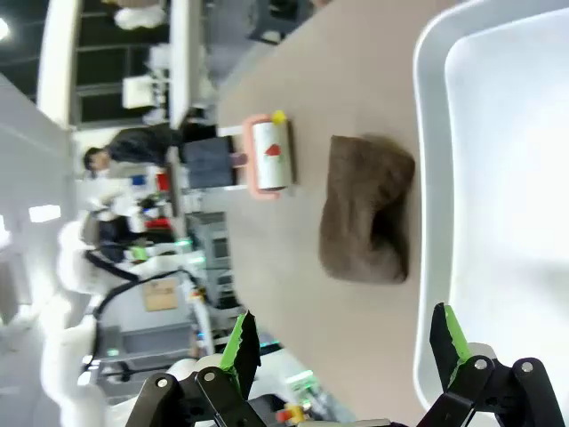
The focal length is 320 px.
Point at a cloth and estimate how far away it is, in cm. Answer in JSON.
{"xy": [366, 223], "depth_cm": 31.2}
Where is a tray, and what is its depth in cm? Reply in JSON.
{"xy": [498, 178], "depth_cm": 20.2}
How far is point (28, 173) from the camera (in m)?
3.00
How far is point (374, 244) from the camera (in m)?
0.32
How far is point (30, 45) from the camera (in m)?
3.76
